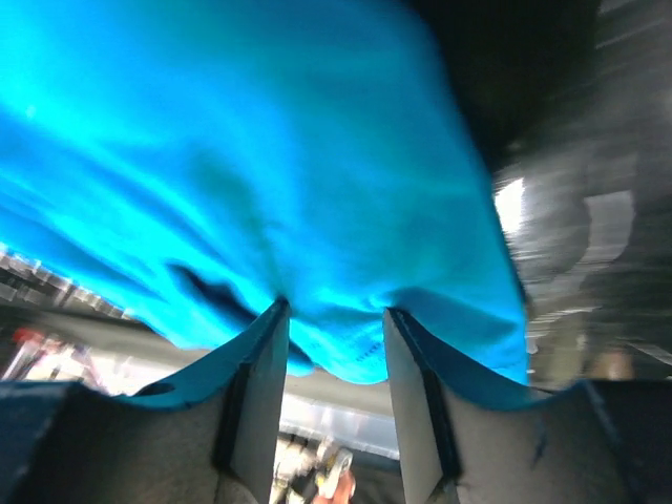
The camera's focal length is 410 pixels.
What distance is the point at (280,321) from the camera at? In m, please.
~0.123 meters.
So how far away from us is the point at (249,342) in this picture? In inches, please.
~4.0 inches.
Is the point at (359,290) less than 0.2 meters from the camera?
Yep.
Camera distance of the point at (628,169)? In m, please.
~0.072 meters.
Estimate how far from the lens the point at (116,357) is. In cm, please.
~47.7 centimeters.
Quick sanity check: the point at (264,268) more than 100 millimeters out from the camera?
Yep.
